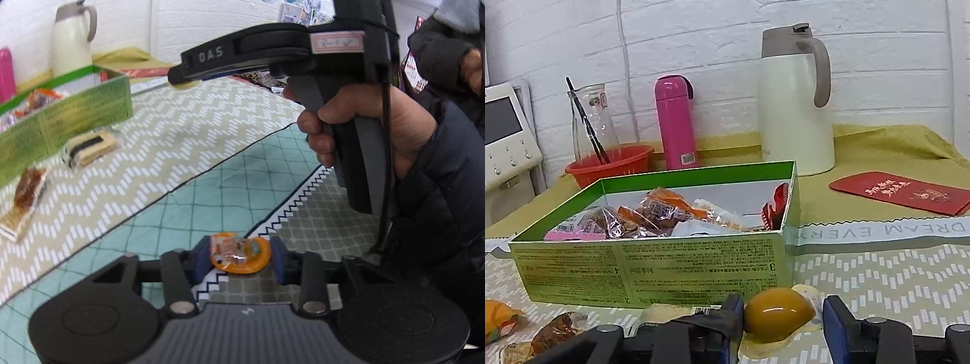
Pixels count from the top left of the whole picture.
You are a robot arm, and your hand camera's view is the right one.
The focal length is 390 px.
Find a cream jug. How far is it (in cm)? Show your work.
Pixel: (796, 104)
Endpoints: (790, 26), (798, 175)
Size in the image = sqrt((798 - 790)^2 + (175 - 26)^2) = 149 px
Actual size ≈ 26.2 cm
Depth = focal length * actual size / size in the image = 390 * 26.2 / 149 = 68.6 cm
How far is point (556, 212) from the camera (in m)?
0.411
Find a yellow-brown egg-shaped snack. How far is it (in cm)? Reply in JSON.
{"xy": [777, 321], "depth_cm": 12.5}
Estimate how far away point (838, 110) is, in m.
0.763
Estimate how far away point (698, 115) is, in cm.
79.4
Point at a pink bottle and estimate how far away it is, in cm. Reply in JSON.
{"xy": [676, 122], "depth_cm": 71.4}
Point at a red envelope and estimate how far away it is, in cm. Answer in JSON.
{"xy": [905, 192], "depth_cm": 54.4}
